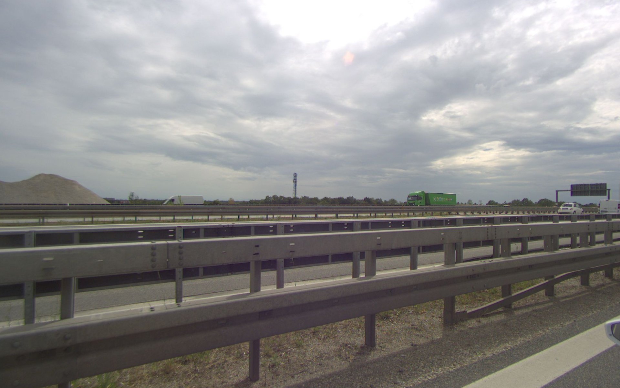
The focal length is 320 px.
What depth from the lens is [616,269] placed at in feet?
23.3

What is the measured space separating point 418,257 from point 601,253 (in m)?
3.54

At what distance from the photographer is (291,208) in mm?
22814

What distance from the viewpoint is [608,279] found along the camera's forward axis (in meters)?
6.24

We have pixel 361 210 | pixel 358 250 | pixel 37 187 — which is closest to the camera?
pixel 358 250

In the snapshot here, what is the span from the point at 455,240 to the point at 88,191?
3243 inches

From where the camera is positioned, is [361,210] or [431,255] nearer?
[431,255]

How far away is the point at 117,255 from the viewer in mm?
7740

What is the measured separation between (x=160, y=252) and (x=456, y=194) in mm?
72530

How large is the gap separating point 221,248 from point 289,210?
1368cm

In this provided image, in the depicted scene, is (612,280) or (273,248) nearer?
(612,280)

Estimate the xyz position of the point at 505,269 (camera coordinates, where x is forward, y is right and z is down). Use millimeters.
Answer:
(4174, 2540, 917)

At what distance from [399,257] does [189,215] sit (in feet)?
55.3

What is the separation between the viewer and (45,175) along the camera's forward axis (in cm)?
6665

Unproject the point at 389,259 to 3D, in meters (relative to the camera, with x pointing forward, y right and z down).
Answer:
(7.84, 1.91, 1.50)

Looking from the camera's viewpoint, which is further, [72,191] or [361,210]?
[72,191]

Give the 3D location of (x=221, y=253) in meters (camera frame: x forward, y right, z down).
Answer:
(8.28, -2.38, 1.42)

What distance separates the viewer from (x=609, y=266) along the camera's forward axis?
7.44 metres

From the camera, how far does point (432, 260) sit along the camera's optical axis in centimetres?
791

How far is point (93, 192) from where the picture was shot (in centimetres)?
7028

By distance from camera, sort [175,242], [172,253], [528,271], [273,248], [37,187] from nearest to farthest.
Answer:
[175,242] < [528,271] < [172,253] < [273,248] < [37,187]

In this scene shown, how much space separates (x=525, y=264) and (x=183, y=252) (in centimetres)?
730

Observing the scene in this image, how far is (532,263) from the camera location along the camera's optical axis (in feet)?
15.0
